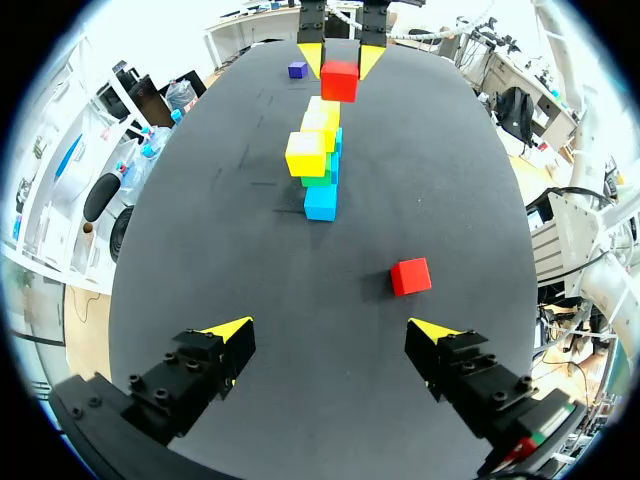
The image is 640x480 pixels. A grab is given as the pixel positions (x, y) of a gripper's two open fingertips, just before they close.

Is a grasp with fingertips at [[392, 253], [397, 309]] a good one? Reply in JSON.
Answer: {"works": true}

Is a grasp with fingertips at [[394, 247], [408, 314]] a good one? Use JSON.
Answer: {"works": true}

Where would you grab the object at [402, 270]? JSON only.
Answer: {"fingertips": [[385, 266], [428, 291]]}

